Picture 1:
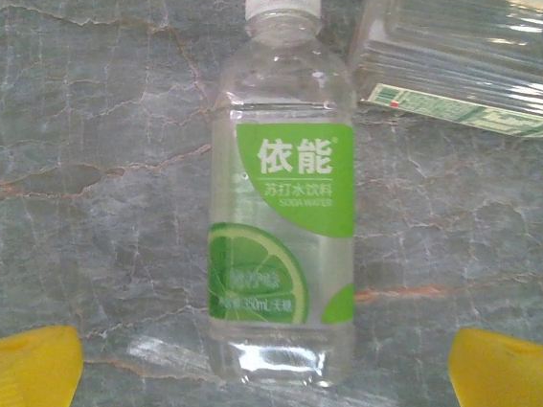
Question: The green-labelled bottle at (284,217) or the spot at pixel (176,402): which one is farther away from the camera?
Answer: spot at pixel (176,402)

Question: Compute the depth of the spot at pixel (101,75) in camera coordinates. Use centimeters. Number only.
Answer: 19.8

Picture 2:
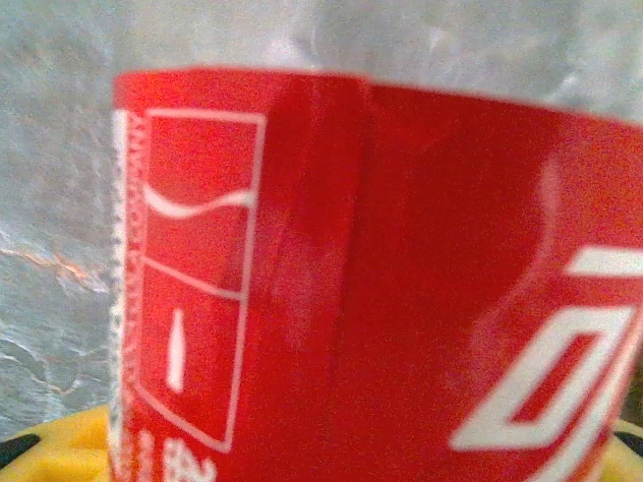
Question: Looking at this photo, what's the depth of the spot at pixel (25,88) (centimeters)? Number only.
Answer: 13.3

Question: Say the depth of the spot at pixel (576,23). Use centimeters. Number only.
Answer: 13.4

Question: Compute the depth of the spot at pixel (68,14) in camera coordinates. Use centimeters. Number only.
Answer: 13.2

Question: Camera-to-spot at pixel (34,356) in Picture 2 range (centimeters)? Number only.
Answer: 13.8

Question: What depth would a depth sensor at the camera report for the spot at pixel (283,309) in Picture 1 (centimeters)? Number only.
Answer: 13.3

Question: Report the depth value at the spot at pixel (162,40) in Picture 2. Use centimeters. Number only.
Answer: 13.3

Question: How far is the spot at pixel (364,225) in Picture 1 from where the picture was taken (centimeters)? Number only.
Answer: 18.6

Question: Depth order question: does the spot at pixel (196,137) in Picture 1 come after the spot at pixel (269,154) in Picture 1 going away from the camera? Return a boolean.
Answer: true

